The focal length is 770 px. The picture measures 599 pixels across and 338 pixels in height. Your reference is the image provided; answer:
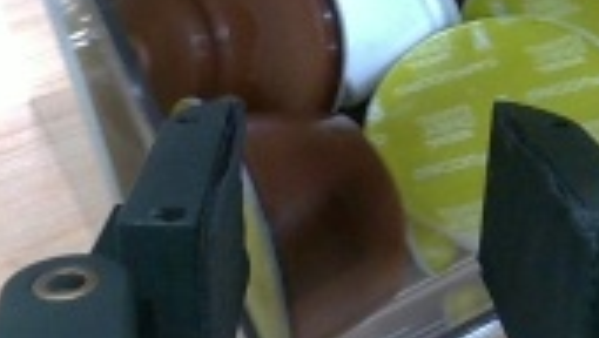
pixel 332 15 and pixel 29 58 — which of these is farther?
pixel 29 58

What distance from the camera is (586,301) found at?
0.08 metres

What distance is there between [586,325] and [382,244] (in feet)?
0.14

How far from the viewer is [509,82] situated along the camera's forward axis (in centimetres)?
15.4

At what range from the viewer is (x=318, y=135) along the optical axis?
0.12 m

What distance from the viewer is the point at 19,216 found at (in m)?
0.22

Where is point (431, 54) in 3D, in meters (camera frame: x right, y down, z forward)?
(0.028, -0.024, 0.164)

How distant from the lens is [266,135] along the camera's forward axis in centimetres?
11.5

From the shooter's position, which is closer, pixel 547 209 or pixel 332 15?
pixel 547 209

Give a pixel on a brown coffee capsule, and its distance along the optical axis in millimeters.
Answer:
(329,230), 106 millimeters

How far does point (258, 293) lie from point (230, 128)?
22 millimetres

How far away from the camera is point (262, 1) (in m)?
0.15

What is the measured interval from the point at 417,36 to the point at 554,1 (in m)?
0.03

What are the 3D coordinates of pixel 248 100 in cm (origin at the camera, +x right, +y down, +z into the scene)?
(-1.0, -1.3, 14.9)

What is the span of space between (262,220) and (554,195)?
38mm

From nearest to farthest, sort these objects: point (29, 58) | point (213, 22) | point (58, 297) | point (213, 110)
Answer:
point (58, 297) < point (213, 110) < point (213, 22) < point (29, 58)

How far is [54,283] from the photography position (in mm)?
75

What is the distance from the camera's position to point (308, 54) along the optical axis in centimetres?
15.5
